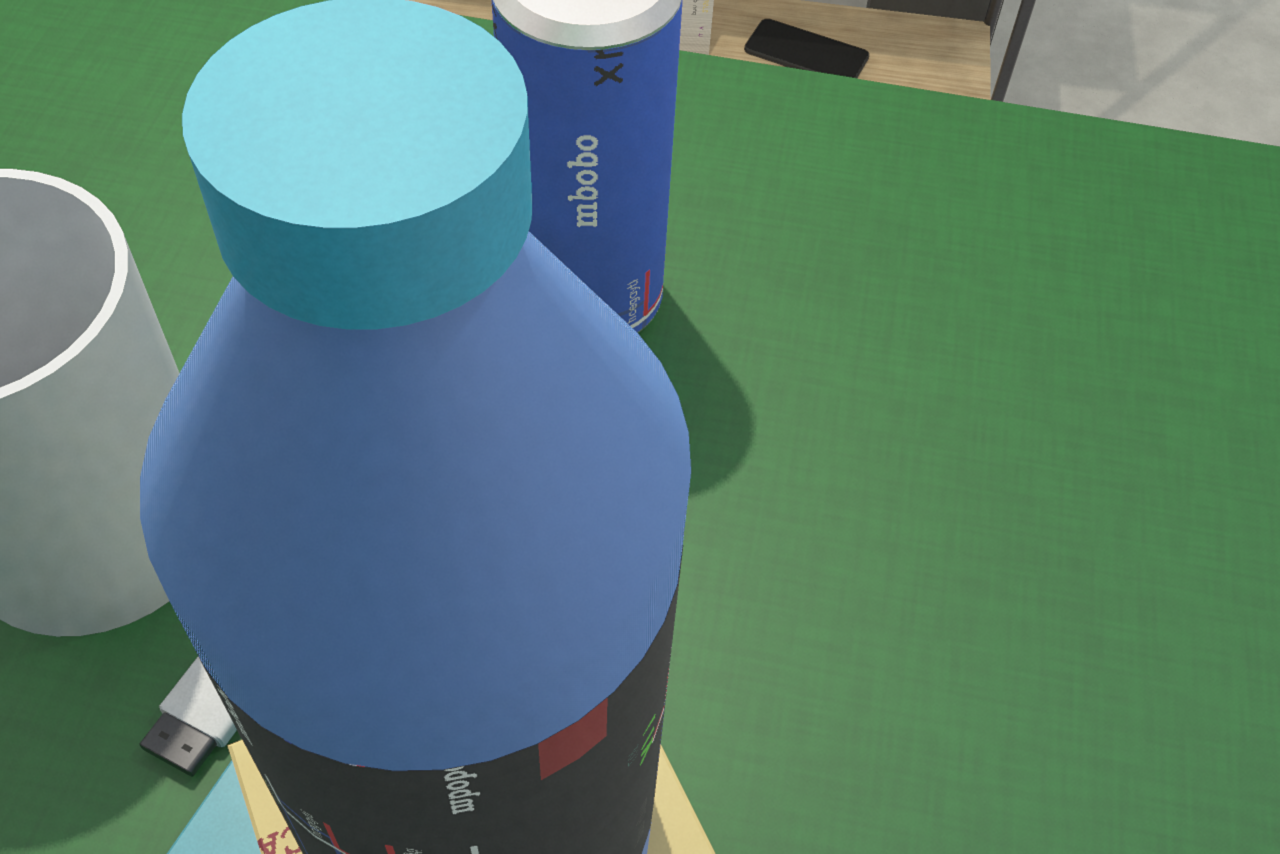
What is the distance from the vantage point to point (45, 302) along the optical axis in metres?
0.387

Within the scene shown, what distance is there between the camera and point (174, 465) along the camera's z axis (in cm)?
14.7

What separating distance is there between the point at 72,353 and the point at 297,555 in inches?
8.09

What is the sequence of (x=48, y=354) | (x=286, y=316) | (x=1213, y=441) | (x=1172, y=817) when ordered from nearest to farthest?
(x=286, y=316), (x=1172, y=817), (x=48, y=354), (x=1213, y=441)

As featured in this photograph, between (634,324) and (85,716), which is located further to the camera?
(634,324)

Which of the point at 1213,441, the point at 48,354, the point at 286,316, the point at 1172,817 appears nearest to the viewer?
the point at 286,316

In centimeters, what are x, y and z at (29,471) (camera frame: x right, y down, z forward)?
(-14.9, 1.1, 32.9)

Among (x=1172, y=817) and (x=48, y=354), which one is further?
(x=48, y=354)

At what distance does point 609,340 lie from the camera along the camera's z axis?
5.96 inches

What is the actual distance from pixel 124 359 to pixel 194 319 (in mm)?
135

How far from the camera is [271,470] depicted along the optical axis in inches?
5.29

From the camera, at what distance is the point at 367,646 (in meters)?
0.140

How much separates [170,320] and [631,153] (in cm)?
18.1

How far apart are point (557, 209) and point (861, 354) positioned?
0.408 ft

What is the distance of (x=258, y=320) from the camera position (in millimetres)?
130

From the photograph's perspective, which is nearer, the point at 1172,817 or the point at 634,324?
the point at 1172,817

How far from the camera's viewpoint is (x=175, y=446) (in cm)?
14.7

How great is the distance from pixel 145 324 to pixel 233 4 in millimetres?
270

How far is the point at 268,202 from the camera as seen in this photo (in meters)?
0.111

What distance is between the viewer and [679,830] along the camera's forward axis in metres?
0.264

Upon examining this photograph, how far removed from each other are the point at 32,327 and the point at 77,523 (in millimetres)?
76

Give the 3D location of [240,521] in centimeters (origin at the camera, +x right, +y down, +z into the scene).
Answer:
(-4.1, 1.0, 13.9)

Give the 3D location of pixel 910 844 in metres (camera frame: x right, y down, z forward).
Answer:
(0.073, 0.113, 0.365)
